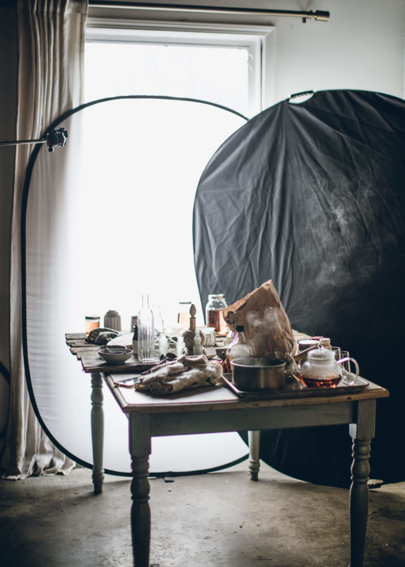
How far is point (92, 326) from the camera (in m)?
2.424
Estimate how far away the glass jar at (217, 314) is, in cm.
250.8
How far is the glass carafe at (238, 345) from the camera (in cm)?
174.0
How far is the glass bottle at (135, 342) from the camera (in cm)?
204.7
